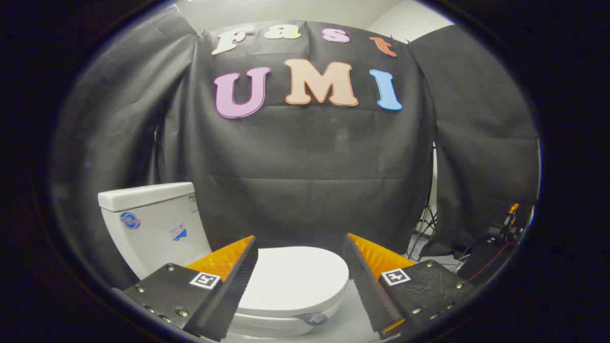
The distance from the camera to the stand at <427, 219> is 85.2 centimeters.
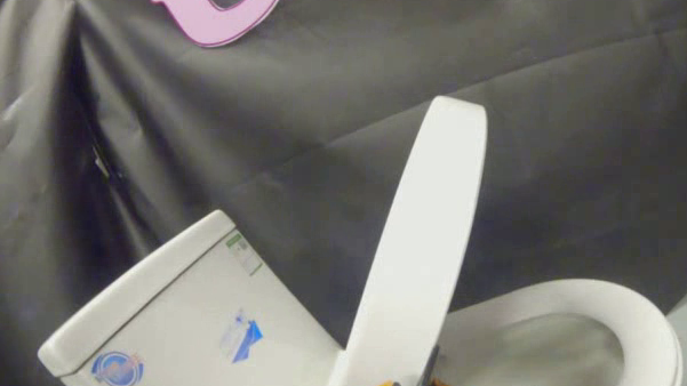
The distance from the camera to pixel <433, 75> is 61.8 centimeters.
